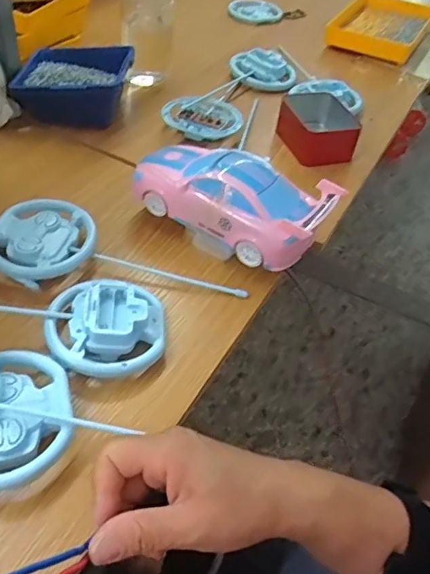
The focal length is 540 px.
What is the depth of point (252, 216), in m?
0.486
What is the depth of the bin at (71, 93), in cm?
70.4
